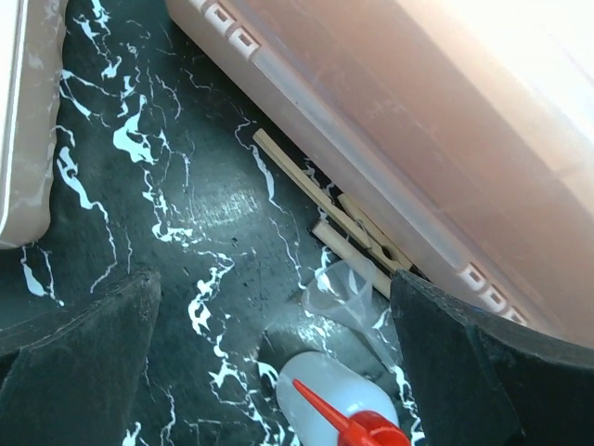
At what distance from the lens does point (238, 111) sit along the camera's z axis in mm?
345

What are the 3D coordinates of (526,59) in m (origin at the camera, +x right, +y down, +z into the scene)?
(0.094, -0.066, 0.167)

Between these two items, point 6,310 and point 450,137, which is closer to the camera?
point 450,137

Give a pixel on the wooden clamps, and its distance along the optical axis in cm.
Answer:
(348, 228), 34.5 cm

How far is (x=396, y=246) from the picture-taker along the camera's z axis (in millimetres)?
339

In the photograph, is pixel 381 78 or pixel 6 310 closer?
pixel 381 78

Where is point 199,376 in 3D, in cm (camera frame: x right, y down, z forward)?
(-7.8, 12.1, 31.2)

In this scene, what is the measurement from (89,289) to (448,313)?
281 mm

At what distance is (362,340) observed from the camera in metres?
0.350

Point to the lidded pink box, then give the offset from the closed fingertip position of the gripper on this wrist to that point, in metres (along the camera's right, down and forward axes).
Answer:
(450, 139), offset (0.082, -0.059, 0.046)

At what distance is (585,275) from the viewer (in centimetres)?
19.8

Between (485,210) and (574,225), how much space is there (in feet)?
0.126

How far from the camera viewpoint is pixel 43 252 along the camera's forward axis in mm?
293

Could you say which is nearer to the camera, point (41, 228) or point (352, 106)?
point (352, 106)

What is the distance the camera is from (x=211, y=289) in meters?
0.322

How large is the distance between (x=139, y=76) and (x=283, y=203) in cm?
16.0

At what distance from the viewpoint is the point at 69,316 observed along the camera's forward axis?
0.304 feet

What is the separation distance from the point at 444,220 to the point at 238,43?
0.526 ft

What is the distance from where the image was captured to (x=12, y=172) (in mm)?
174

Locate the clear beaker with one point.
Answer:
[337,290]
